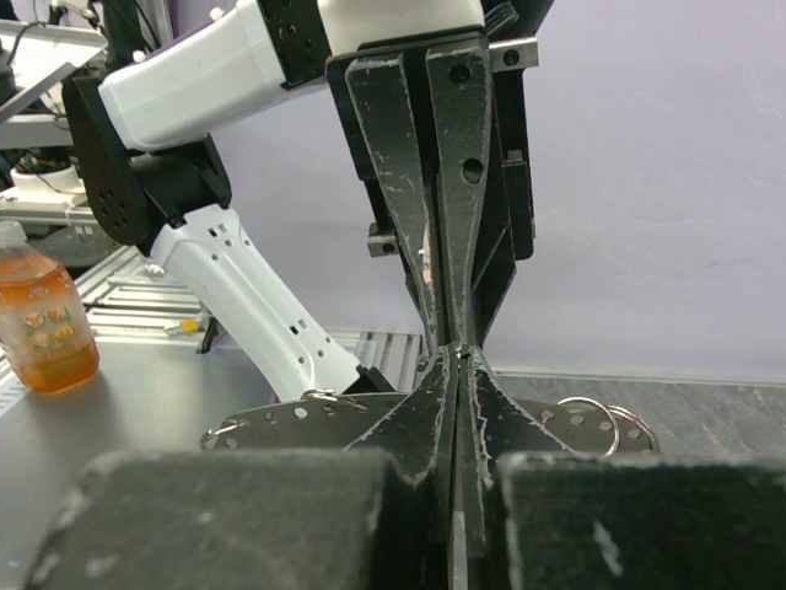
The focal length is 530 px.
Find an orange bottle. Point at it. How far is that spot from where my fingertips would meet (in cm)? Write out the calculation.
Where the fingertips would meet: pixel (459, 356), depth: about 15.0 cm
Orange bottle: pixel (28, 294), depth: about 57.5 cm
Forward = object depth - fingertip depth = 57.5 - 15.0 = 42.5 cm
Right of the fingertips: about -47.6 cm
Down from the fingertips: about -1.9 cm
Distance = sqrt(forward^2 + right^2 + down^2) = sqrt(42.5^2 + (-47.6)^2 + (-1.9)^2) = 63.8 cm
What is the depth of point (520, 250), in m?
0.246
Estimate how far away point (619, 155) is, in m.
0.665
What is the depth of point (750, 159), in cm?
66.4
